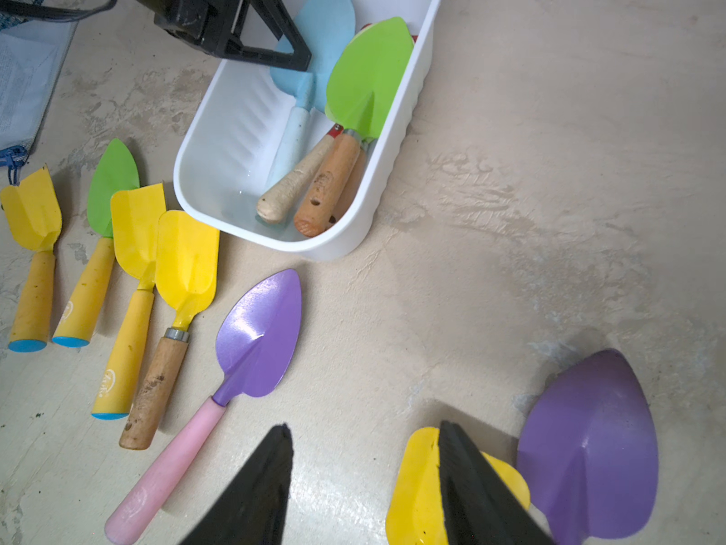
**closest to fingertips? the purple shovel at column 257, row 335 / the storage box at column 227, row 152**
the purple shovel

